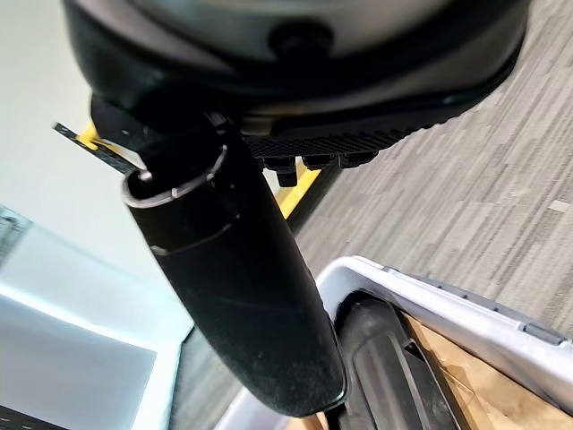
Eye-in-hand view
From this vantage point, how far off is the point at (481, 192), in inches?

Close to 33.1 in.

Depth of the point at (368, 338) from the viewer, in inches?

The camera is 14.3 in from the point at (368, 338).

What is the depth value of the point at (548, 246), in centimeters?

That's 62.5 cm.

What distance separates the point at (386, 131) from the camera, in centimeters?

The depth is 6.2 cm.

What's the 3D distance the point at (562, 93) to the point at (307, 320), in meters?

Straight line: 1.189 m.

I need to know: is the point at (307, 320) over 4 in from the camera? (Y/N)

N.

